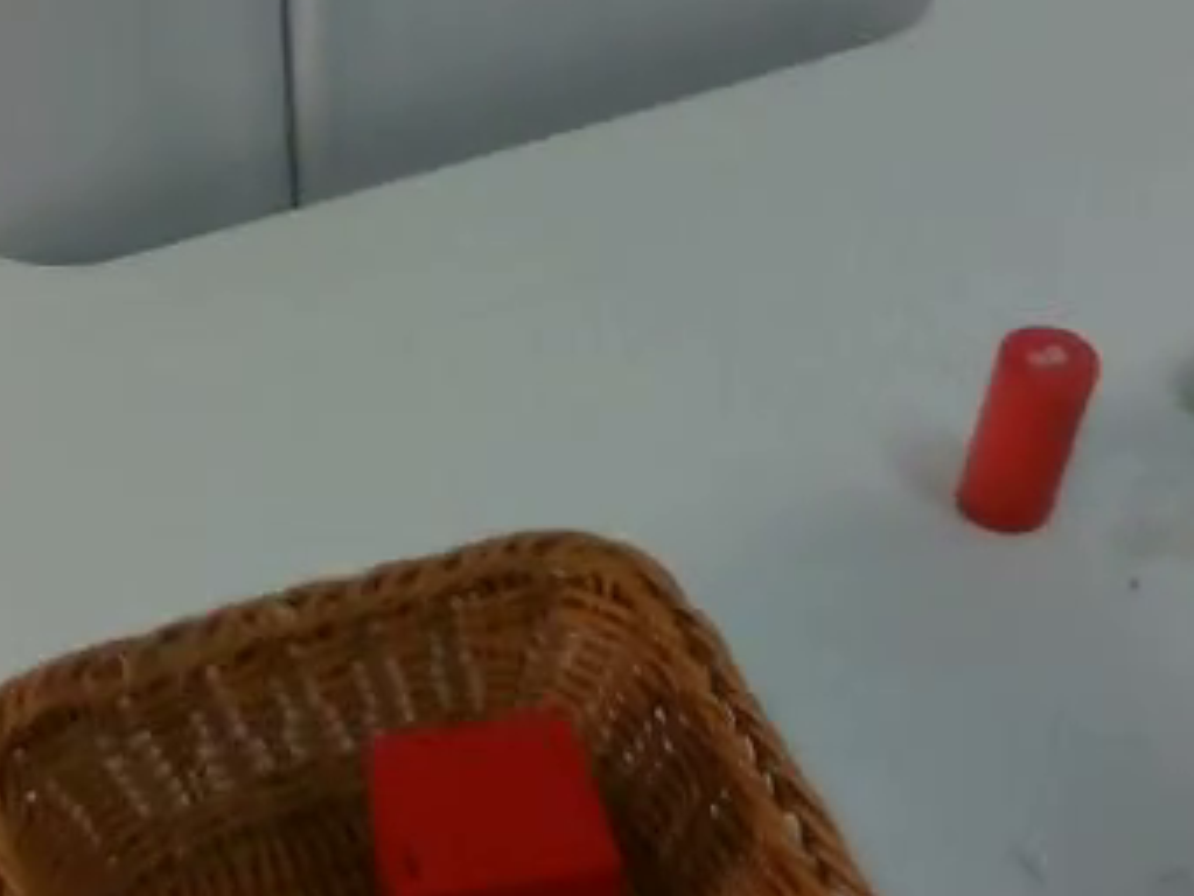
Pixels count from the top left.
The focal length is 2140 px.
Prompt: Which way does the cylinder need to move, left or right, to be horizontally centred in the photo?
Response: left

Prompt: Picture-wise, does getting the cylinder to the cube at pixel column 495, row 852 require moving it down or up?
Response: down

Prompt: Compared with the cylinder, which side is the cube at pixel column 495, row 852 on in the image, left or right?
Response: left

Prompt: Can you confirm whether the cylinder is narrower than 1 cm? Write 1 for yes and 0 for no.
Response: 0

